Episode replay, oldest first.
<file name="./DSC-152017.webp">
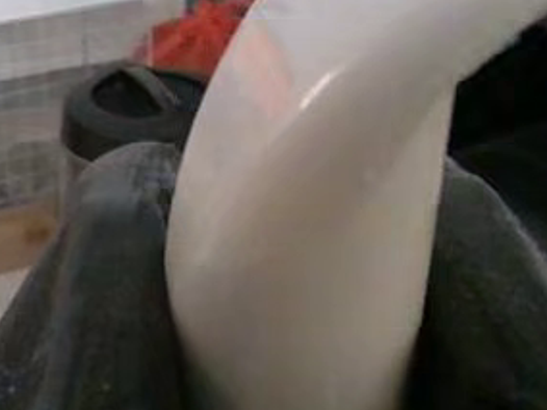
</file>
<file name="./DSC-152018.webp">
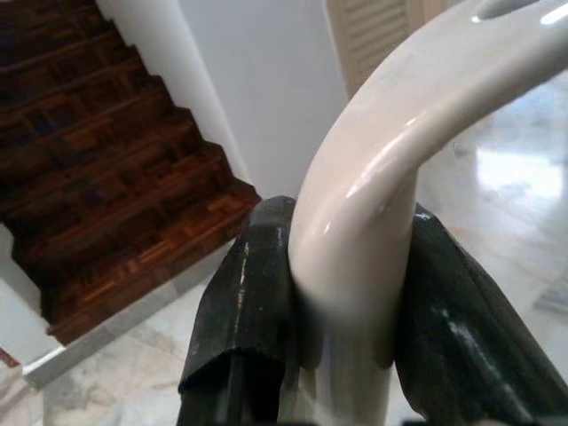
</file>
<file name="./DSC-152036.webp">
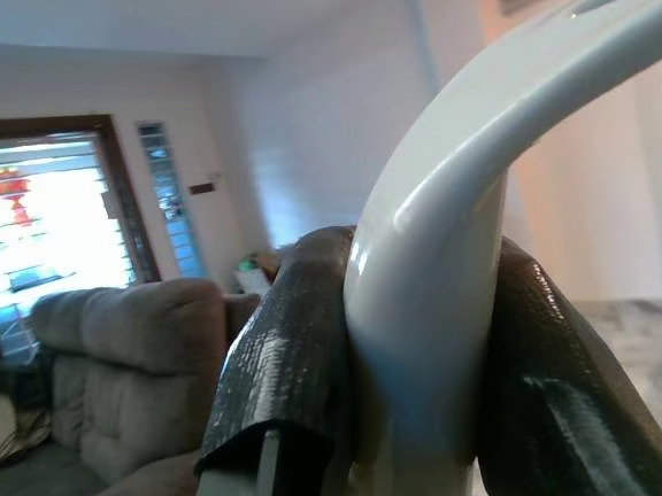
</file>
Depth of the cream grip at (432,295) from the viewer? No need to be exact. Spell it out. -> six centimetres
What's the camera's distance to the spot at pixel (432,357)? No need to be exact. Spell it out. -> six centimetres
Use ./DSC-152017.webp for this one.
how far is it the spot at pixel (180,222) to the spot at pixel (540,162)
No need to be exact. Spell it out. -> eighty-four centimetres
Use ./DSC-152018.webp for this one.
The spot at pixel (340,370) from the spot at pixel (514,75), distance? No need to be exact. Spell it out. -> seven centimetres
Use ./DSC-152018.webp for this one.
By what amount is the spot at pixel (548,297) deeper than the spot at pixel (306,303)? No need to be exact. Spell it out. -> eighty-four centimetres
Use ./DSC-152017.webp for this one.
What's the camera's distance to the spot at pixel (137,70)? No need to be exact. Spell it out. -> one hundred nine centimetres
